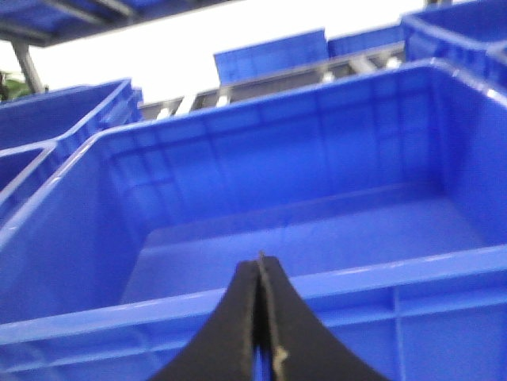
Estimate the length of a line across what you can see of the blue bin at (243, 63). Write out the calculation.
True size ≈ 41.9 cm
Edge pixels: (217, 70), (326, 45)
Size in pixels = sqrt((326 - 217)^2 + (70 - 45)^2) = 112 px
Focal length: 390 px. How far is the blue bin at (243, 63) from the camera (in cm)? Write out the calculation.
Depth = focal length * true size / size in pixels = 390 * 41.9 / 112 = 145.9 cm
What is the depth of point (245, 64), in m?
1.497
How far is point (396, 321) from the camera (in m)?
0.207
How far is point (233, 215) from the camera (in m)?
0.548
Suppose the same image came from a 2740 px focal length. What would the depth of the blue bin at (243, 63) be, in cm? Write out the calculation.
Depth = focal length * true size / size in pixels = 2740 * 41.9 / 112 = 1025.1 cm
